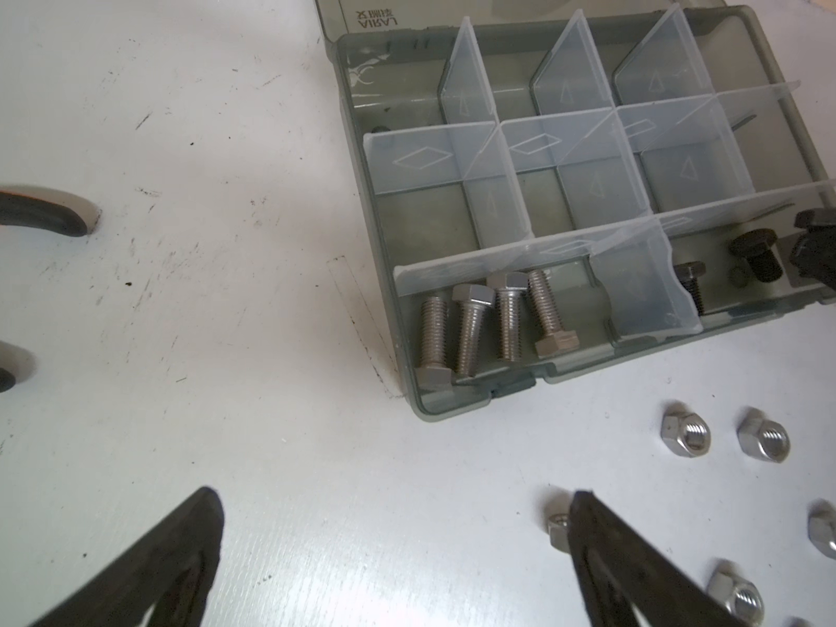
Looking at the silver nut near (684,427) and the black screw near (753,244), the one lying closer to the gripper's fingertips is the silver nut.
In this shot, the vertical image direction of the grey-green translucent plastic organizer case near (582,149) with respect to the silver nut near (684,427) is up.
Direction to move the gripper sideways, away from the grey-green translucent plastic organizer case near (582,149): left.
